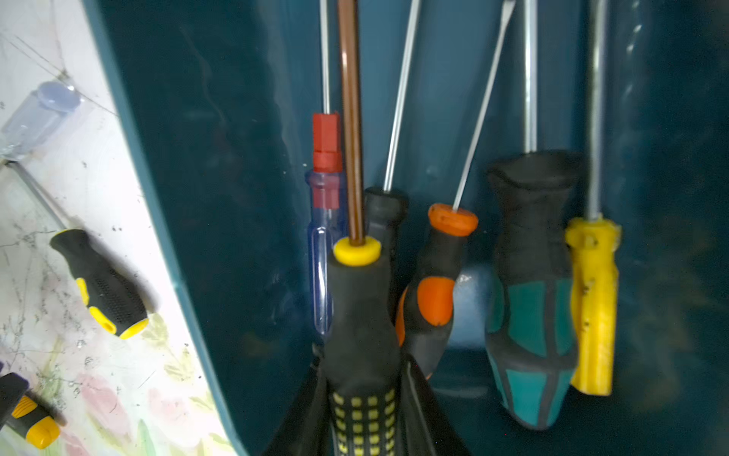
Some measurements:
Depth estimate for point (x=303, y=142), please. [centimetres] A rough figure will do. roughly 12 centimetres
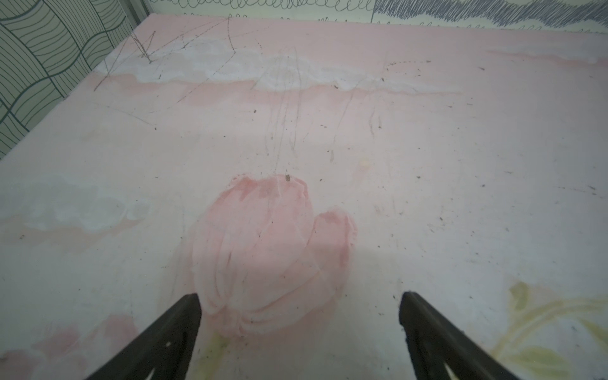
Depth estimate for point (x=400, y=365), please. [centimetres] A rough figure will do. roughly 12 centimetres
